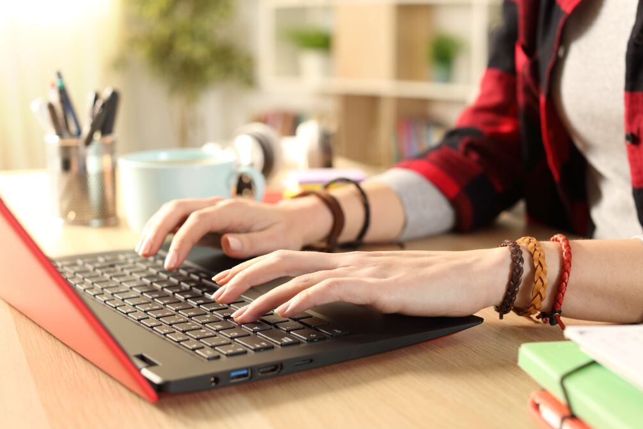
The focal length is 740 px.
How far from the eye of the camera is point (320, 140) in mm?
1347

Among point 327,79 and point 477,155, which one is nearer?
point 477,155

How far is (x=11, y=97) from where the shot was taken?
342cm

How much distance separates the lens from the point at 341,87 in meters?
3.58

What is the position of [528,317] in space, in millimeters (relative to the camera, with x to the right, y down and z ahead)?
(175, 87, 632)

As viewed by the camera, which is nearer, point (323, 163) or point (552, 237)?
point (552, 237)

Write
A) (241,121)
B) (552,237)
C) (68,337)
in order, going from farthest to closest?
(241,121), (552,237), (68,337)

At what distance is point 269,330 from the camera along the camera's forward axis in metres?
0.55

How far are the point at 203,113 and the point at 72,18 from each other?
2.98ft

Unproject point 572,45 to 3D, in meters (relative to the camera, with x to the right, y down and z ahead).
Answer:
(0.31, -0.21, 0.92)

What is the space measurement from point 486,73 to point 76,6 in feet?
9.71

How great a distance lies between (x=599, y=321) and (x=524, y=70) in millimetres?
455

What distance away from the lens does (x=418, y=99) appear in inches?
138

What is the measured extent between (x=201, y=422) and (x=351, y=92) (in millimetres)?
3209

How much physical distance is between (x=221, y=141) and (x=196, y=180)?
10.5 ft

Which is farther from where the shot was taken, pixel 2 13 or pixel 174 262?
pixel 2 13

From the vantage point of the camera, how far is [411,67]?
133 inches

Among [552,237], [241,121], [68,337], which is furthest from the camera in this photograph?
[241,121]

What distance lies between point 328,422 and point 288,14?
11.8 feet

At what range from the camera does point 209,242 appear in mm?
809

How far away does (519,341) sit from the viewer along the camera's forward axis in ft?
1.95

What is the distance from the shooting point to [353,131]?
145 inches

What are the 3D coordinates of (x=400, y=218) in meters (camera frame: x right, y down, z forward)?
(0.10, 0.00, 0.94)
